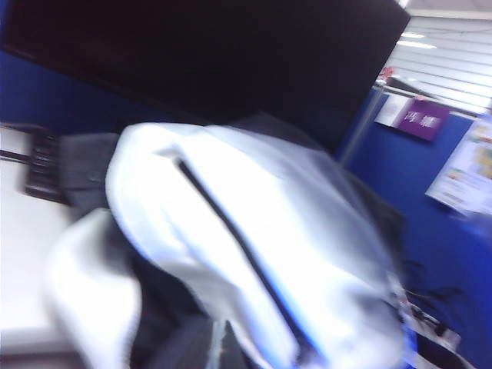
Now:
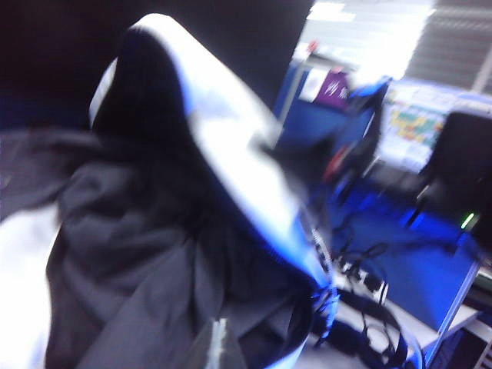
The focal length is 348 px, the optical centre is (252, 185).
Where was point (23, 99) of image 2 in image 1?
[123, 98]
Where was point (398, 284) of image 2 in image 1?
[468, 333]
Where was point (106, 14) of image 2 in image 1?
[207, 26]
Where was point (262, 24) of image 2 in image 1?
[351, 45]
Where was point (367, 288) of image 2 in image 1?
[435, 333]
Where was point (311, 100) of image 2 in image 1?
[389, 123]
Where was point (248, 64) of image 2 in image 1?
[331, 83]
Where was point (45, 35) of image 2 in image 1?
[151, 42]
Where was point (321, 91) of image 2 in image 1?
[400, 116]
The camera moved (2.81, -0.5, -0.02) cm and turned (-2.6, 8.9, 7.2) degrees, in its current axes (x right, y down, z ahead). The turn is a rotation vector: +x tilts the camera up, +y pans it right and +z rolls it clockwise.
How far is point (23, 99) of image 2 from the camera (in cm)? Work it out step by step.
In image 1: (123, 98)
Lens distortion: small
Corrected for the turn = (123, 98) rotated by (2.6, -8.9, -7.2) degrees = (43, 96)
Shift in x = 43 − 23 = 20 px
Pixels from centre = 43 − 252 = -209 px
Depth = (focal length × move right − pixels from centre × move ahead) / shift = (348 × 2.81 − (-209) × (-0.02)) / 20 = (977.88 − 4.18) / 20 = 973.7 / 20 = 48.7 cm
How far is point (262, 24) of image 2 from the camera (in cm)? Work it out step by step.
In image 1: (351, 45)
Lens distortion: small
Corrected for the turn = (351, 45) rotated by (2.6, -8.9, -7.2) degrees = (277, 23)
Shift in x = 277 − 262 = 15 px
Pixels from centre = 277 − 252 = 25 px
Depth = (focal length × move right − pixels from centre × move ahead) / shift = (348 × 2.81 − 25 × (-0.02)) / 15 = (977.88 − (-0.5)) / 15 = 978.38 / 15 = 65.2 cm
